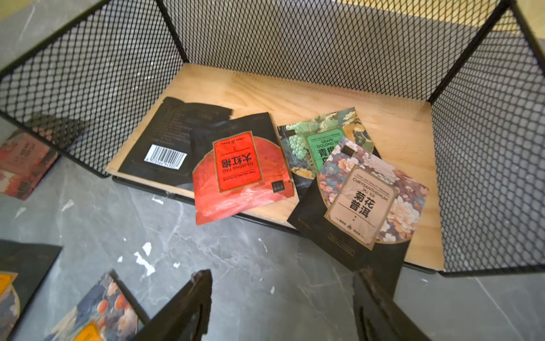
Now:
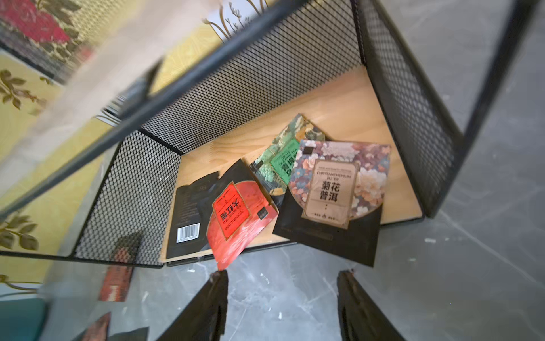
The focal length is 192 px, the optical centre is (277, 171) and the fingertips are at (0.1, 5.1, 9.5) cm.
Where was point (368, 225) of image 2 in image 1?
[393, 257]
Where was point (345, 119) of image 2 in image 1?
[396, 142]
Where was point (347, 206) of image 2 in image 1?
[377, 227]
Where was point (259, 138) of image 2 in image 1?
[296, 105]
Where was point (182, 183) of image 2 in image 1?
[174, 95]
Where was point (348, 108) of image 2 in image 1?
[403, 134]
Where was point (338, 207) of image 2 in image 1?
[366, 224]
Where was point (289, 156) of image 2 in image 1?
[330, 143]
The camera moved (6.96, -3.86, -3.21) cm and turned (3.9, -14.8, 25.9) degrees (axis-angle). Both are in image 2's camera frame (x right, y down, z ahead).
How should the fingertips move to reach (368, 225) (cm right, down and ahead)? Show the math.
In image 1: (393, 257)
Lens distortion: small
Without the rotation = (393, 257) rotated by (-3.9, 14.8, -25.9) degrees = (520, 207)
Disparity in x = 520 - 368 = 152 px
Pixels from centre = 520 - 277 = 243 px
Depth = (focal length * move right - pixels from centre * move ahead) / disparity = (192 * 6.96 - 243 * (-3.21)) / 152 = (1336.32 - (-780.03)) / 152 = 2116.35 / 152 = 13.9 cm
Right of the camera ~ 6.6 cm
Down from the camera ~ 3.7 cm
From the fingertips = (right, down, depth) - fingertips = (6.6, 3.7, 13.9) - (0.1, 5.1, 9.5) = (6.5, -1.4, 4.4) cm
If I closed now, would that point be between the fingertips? no
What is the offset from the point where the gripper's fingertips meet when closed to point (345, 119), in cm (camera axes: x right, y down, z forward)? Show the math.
In image 1: (396, 142)
Lens distortion: small
Without the rotation = (396, 142) rotated by (-3.9, 14.8, -25.9) degrees = (445, 79)
Disparity in x = 445 - 345 = 100 px
Pixels from centre = 445 - 277 = 168 px
Depth = (focal length * move right - pixels from centre * move ahead) / disparity = (192 * 6.96 - 168 * (-3.21)) / 100 = (1336.32 - (-539.28)) / 100 = 1875.6 / 100 = 18.8 cm
Right of the camera ~ 6.6 cm
Down from the camera ~ -4.8 cm
From the fingertips = (right, down, depth) - fingertips = (6.6, -4.8, 18.8) - (0.1, 5.1, 9.5) = (6.5, -9.9, 9.3) cm
If I closed now, would that point be between the fingertips? no
